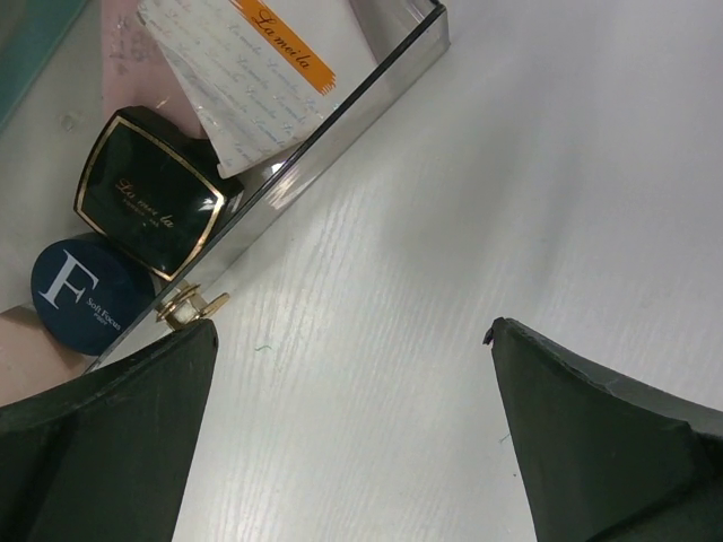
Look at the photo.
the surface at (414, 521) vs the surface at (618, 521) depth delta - 0.189 m.
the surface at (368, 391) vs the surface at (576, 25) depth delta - 0.060 m.
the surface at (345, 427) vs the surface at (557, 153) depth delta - 0.055 m.
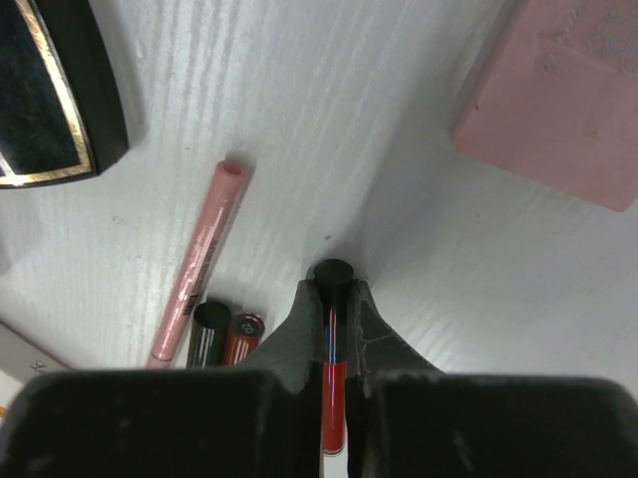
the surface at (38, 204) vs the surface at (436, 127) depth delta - 0.031 m.
